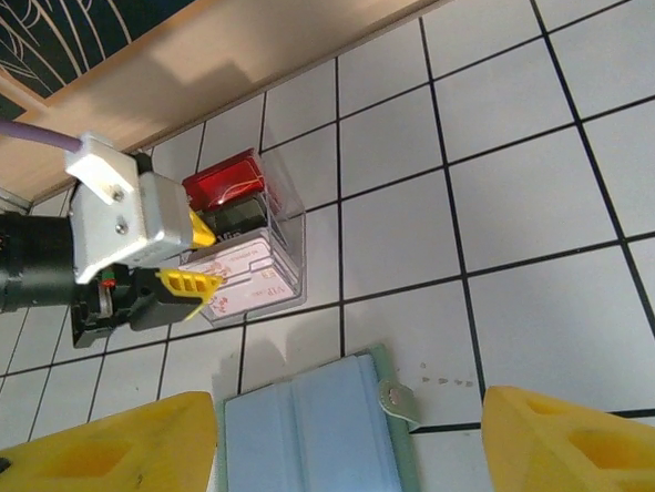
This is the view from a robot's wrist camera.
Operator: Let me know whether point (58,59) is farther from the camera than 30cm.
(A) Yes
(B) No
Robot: (A)
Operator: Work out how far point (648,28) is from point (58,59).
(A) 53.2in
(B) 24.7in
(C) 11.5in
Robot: (B)
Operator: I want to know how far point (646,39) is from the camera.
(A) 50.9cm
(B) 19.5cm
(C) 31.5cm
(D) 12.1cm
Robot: (C)
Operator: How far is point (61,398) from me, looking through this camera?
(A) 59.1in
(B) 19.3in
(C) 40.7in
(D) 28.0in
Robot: (B)
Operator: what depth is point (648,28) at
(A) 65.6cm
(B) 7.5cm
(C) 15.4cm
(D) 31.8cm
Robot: (D)
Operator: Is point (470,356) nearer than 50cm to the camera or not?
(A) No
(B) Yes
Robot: (B)
